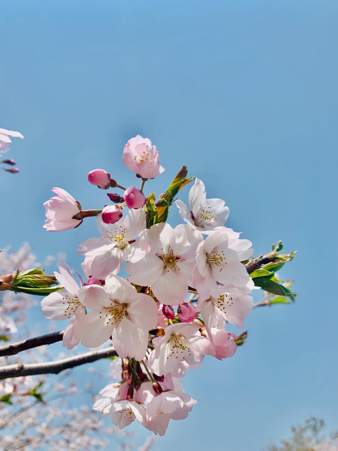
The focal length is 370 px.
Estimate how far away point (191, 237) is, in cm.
17.5
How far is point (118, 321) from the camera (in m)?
0.178
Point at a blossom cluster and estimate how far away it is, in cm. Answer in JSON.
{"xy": [151, 289], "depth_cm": 17.8}
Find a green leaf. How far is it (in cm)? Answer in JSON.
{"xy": [273, 287], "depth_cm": 23.2}
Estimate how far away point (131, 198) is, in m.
0.170
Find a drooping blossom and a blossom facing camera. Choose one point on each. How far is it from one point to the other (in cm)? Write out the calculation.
Drooping blossom: at (118, 317), depth ≈ 17.9 cm
Blossom facing camera: at (142, 158), depth ≈ 18.2 cm
Offset across the image ≈ 7.8 cm
Depth offset = 18.2 − 17.9 = 0.3 cm
Distance = √(offset across the image² + depth offset²) = √(7.8² + 0.3²) = 7.8 cm
